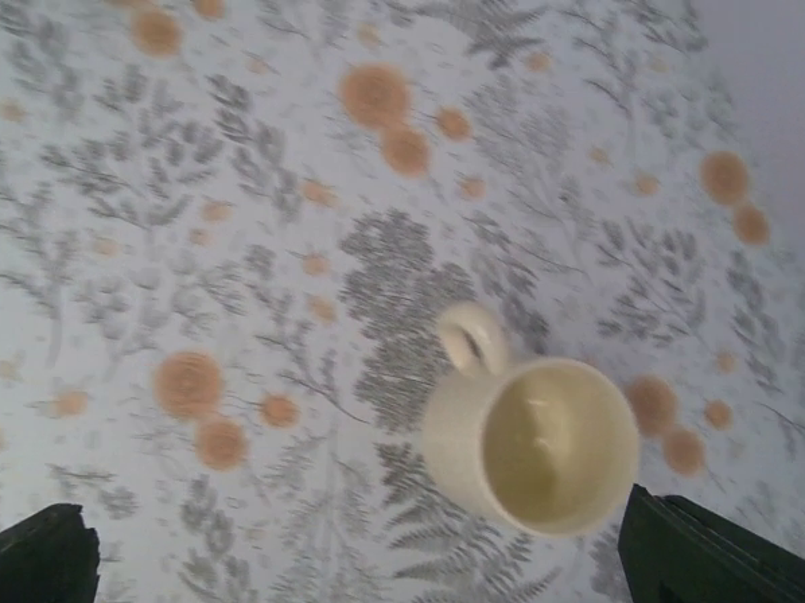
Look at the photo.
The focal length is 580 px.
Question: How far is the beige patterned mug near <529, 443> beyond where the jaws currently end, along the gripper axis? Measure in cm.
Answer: 23.8

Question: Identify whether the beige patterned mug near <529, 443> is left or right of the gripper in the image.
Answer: right

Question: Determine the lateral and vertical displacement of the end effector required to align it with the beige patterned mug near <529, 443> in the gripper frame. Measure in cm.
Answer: right by 10.2; down by 15.7

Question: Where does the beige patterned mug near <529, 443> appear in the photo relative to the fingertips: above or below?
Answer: above

